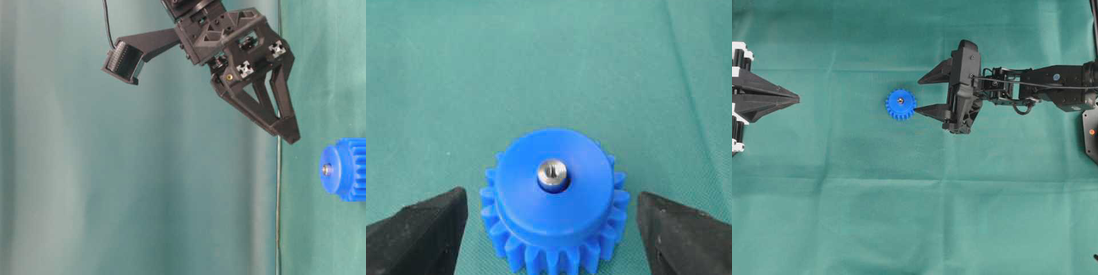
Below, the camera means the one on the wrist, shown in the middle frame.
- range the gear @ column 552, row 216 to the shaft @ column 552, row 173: 1.8 cm
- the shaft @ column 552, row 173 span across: 1.3 cm
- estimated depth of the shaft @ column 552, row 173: 22.2 cm
